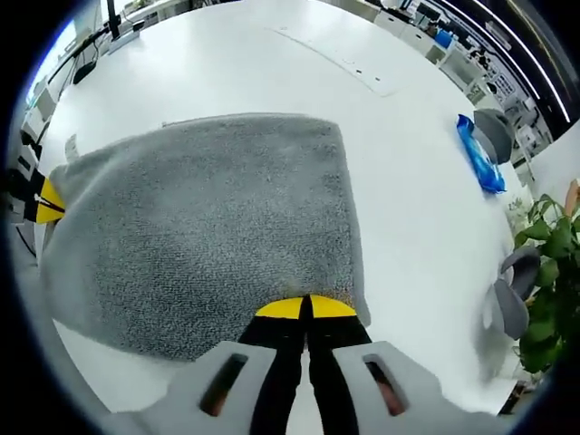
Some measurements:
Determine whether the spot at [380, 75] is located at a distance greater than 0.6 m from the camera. No
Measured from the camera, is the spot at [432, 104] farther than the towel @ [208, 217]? Yes
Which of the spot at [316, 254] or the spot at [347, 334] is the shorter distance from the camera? The spot at [347, 334]
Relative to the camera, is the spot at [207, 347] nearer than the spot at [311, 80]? Yes
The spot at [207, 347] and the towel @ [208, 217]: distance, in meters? 0.086 m
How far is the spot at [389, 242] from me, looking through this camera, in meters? 0.148 m
